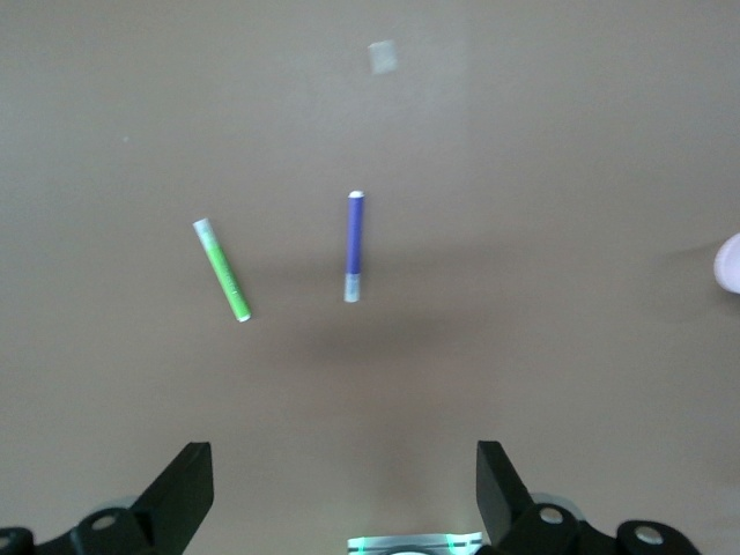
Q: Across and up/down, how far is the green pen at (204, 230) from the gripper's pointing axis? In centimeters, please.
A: left by 18.7 centimeters, up by 9.1 centimeters
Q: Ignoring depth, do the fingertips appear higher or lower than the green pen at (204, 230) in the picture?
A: lower
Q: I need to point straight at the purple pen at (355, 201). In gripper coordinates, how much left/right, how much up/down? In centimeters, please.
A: left by 1.1 centimeters, up by 12.3 centimeters
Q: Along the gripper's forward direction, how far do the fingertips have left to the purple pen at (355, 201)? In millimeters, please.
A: 362 millimeters
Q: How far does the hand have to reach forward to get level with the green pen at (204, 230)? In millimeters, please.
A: 364 millimeters
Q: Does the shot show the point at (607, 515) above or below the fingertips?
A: below
